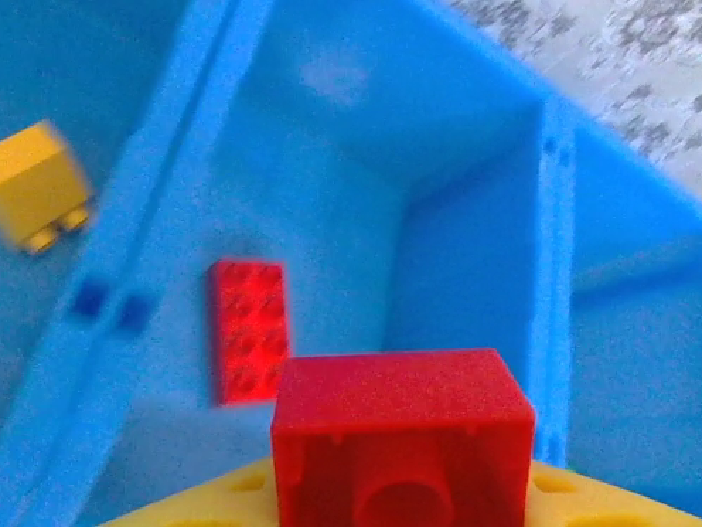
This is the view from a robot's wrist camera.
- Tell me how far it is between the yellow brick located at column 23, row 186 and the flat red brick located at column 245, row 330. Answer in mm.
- Best guess: 100 millimetres.
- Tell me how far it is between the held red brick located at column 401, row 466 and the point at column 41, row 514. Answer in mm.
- Best guess: 115 millimetres.
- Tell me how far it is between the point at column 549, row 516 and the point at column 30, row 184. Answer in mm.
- Best guess: 214 millimetres.
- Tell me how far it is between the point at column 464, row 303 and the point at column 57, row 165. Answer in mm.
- Best guess: 177 millimetres.
